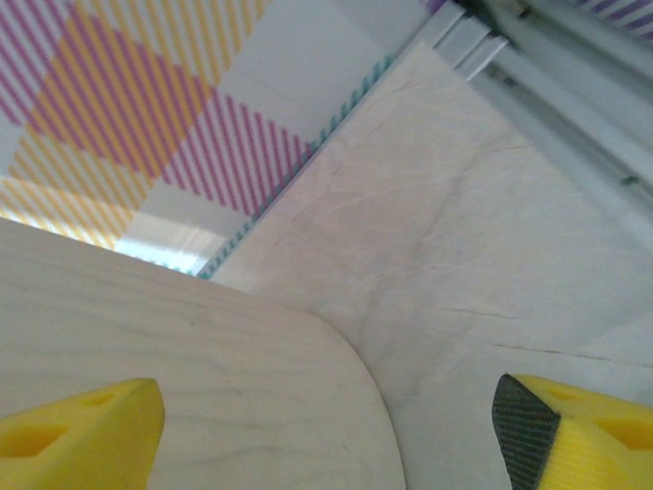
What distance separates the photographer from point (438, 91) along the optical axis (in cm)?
23.3

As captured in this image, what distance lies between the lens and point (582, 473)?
6.4 centimetres

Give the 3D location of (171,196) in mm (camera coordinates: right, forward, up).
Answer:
(-122, 327, 41)

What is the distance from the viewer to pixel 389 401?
0.662ft

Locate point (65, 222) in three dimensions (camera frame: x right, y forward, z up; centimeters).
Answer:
(-20.2, 31.4, 1.9)

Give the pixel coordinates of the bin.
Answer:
(154, 348)

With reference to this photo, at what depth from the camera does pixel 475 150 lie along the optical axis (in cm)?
20.5

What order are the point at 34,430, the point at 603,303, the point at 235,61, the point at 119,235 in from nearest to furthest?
the point at 34,430
the point at 603,303
the point at 235,61
the point at 119,235

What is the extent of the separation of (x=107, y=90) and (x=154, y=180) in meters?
0.075

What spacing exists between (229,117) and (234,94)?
0.061 feet

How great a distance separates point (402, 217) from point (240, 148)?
151 mm

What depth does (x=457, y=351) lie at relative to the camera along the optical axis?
7.20 inches

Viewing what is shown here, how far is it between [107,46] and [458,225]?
0.226 m

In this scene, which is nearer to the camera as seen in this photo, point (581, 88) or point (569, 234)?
point (569, 234)

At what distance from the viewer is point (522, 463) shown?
0.081 m

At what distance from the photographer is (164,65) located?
0.253 m

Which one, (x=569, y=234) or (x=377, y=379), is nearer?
(x=569, y=234)

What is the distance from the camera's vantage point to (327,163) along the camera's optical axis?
0.957 feet
